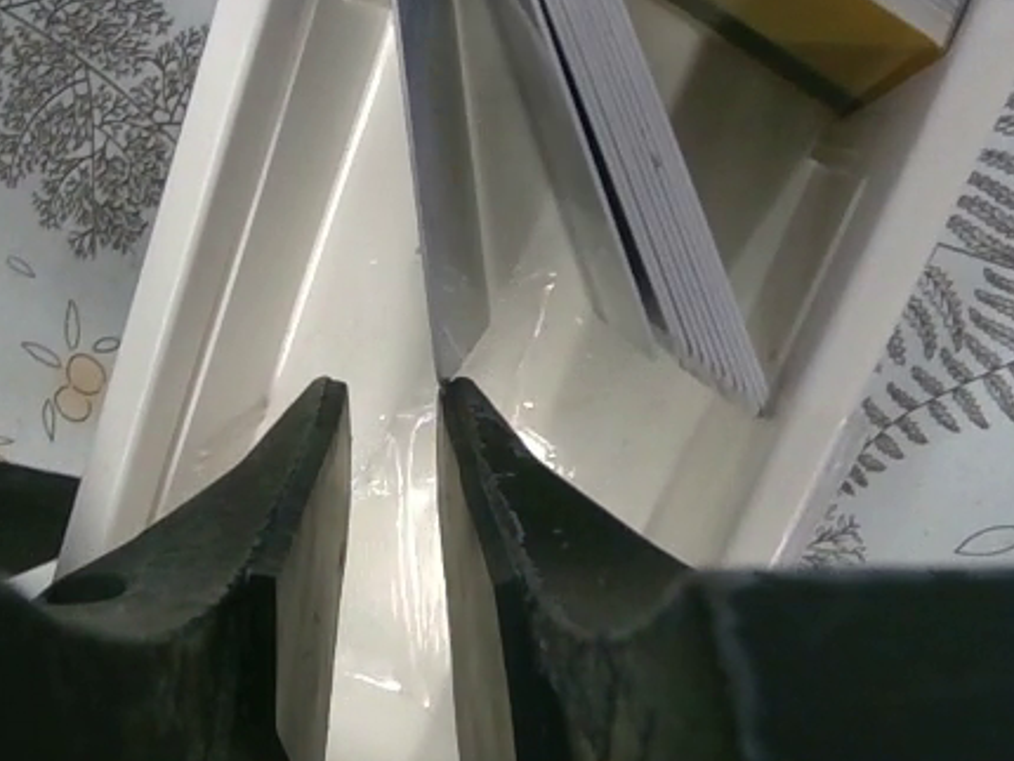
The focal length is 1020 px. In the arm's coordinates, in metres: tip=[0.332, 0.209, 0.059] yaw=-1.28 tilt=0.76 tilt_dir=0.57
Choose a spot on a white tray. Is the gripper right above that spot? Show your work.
White tray: pixel (279, 288)
Where the gripper would land: (465, 326)
Gap right in the image ≈ -0.034 m
Gap up in the image ≈ 0.009 m
Image right, in the arm's axes = (cos(yaw), sin(yaw)) = (cos(-1.28), sin(-1.28)) = (0.287, -0.958)
Image up, in the arm's axes = (-sin(yaw), cos(yaw)) = (0.958, 0.287)
Move = gap right · image right + gap up · image up = -0.034 · (0.287, -0.958) + 0.009 · (0.958, 0.287) = (-0.001, 0.035) m
New position = tip + move = (0.332, 0.209) + (-0.001, 0.035) = (0.331, 0.244) m
Distance to move = √((-0.001)² + 0.035²) = 0.035 m
Lined up (within 0.02 m)? 0.035 ≥ 0.02, so no
